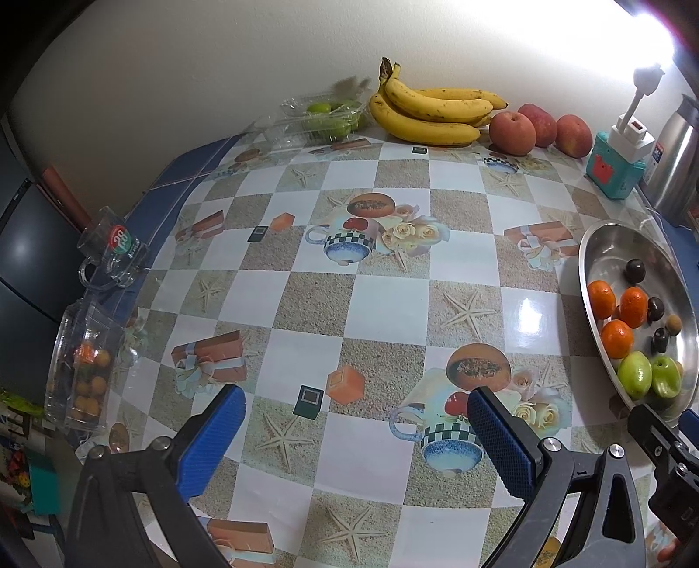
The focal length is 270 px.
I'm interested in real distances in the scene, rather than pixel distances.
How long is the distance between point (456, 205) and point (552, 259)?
11.9 centimetres

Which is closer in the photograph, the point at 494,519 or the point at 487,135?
the point at 494,519

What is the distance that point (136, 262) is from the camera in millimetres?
313

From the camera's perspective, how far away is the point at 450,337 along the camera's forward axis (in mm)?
202

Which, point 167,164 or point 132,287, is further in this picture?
point 167,164

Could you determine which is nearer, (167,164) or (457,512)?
(457,512)

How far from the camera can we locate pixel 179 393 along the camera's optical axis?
21.7 cm

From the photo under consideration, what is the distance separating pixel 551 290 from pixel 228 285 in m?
0.329

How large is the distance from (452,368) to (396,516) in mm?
120

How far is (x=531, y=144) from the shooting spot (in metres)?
0.269

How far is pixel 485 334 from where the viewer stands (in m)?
0.198

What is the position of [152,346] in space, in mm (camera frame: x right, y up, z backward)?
(-238, -46, -249)

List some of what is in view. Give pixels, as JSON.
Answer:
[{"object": "glass mug", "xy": [116, 253]}]

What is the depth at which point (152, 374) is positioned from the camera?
23.3 centimetres

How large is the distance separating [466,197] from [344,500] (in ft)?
1.032

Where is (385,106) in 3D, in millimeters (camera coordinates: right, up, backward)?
(47, 298, -316)

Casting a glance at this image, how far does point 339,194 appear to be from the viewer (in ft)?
0.987

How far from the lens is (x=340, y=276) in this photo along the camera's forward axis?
24.7 centimetres
